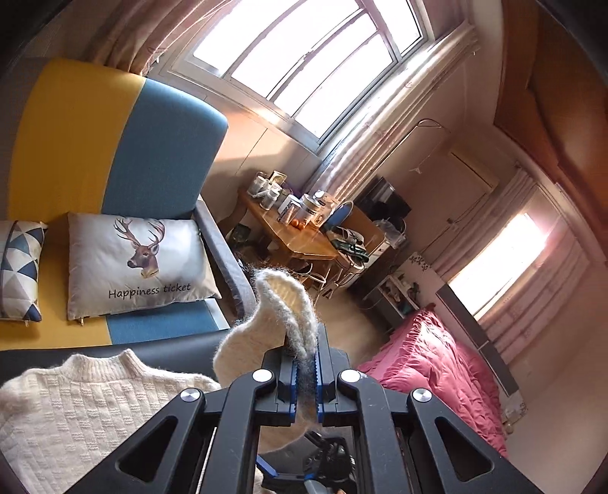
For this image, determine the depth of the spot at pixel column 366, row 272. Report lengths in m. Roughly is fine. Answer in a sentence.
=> Its depth is about 2.6 meters.
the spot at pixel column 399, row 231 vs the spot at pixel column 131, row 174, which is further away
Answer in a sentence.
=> The spot at pixel column 399, row 231 lies farther out.
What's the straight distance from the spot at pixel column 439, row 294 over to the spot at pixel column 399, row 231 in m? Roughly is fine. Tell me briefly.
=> Around 0.9 meters, point to point.
